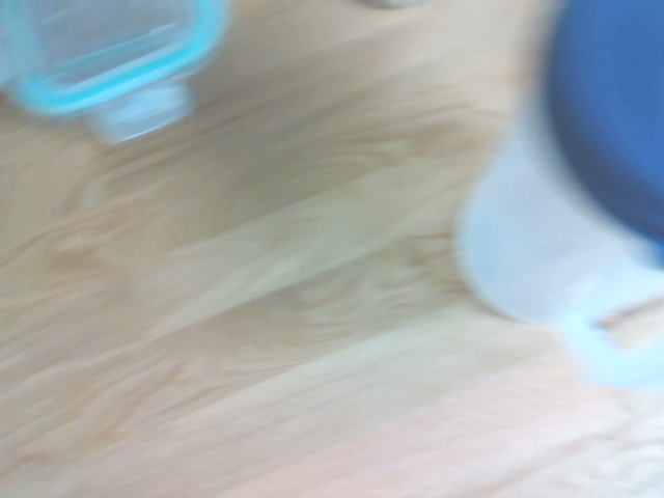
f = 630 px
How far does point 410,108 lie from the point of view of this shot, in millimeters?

442 millimeters

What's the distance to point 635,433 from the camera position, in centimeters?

38.1 centimeters

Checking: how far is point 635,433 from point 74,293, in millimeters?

358 millimeters

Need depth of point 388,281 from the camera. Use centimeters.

40.8 centimeters

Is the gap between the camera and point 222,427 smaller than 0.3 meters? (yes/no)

No

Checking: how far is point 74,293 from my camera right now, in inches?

16.1 inches

